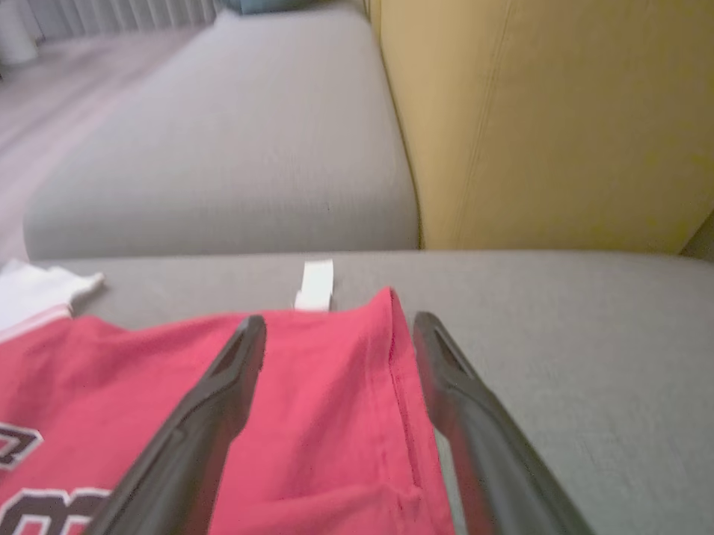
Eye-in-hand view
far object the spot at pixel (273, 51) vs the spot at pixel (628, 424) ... The spot at pixel (273, 51).
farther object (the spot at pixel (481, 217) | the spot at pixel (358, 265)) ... The spot at pixel (481, 217).
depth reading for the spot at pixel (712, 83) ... 12.6 in.
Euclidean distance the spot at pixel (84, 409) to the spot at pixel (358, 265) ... 8.9 in.
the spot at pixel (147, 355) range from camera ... 9.0 in.
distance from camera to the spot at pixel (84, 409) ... 8.1 in.
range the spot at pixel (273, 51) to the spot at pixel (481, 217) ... 29.0 in.
